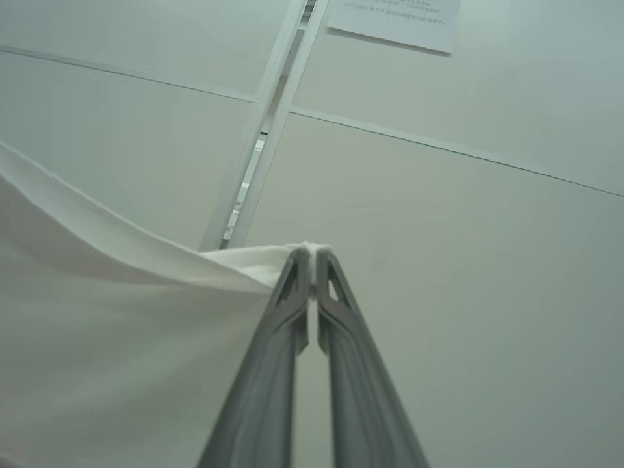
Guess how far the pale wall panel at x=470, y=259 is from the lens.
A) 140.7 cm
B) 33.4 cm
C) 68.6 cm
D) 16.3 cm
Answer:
C
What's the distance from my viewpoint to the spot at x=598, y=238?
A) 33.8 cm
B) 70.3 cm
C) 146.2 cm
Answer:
B
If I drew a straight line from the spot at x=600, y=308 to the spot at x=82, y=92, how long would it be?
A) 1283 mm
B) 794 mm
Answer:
A
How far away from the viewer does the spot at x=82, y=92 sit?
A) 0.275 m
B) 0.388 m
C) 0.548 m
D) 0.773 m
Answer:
D
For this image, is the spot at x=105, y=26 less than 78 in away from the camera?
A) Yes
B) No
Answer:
A
